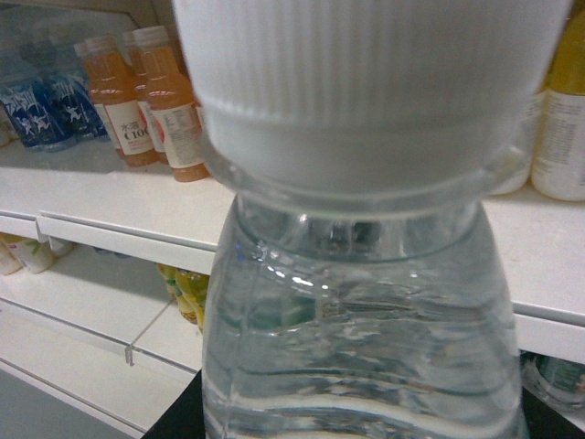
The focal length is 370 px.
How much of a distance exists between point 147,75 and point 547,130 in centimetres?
45.2

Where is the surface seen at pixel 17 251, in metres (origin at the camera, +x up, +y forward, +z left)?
(-0.062, 0.921, 0.724)

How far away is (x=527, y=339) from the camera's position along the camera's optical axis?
26.2 centimetres

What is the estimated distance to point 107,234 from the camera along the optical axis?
46.4cm

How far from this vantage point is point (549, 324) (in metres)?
0.255

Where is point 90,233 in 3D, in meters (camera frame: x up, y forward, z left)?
(-0.008, 0.481, 0.280)

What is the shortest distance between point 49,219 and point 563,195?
0.631 meters

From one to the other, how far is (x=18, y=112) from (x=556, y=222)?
1.017m

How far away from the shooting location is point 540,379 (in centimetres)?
44.6

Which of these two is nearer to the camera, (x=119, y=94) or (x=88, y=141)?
(x=119, y=94)

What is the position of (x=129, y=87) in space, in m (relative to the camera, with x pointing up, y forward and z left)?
(0.218, 0.560, 0.266)

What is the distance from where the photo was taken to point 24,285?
0.929 metres

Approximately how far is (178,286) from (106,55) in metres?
0.375

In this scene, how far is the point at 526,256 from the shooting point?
30.9 cm

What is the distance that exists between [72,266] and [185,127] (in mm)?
700

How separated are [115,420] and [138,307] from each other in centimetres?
22.0

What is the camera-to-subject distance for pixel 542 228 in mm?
339

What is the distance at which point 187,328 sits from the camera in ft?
2.327

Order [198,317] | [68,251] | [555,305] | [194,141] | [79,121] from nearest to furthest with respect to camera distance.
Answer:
[555,305] < [194,141] < [198,317] < [79,121] < [68,251]

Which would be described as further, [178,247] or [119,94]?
[119,94]

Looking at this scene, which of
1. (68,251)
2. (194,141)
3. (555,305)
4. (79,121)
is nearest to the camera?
(555,305)

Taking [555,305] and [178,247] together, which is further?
[178,247]

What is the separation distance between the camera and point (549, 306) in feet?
0.867
